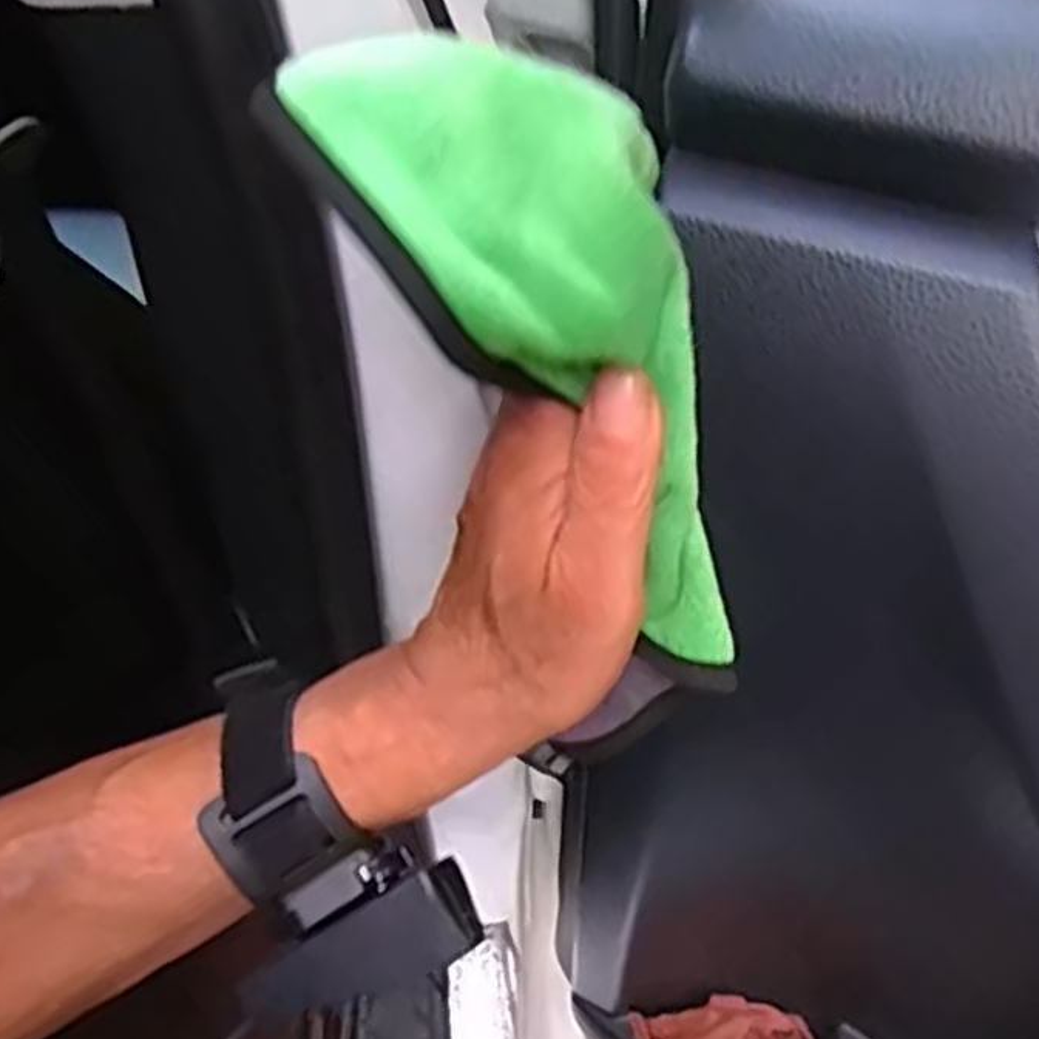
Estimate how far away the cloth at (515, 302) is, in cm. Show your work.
Opposite edges: (343, 41), (640, 737)
True size ~ 20.2 cm
Size in the image = sqrt((640 - 343)**2 + (737 - 41)**2) = 757 px
Focal length ~ 1120 px
Distance from the camera = focal length * true size / size in the image = 1120 * 20.2 / 757 = 29.9 cm
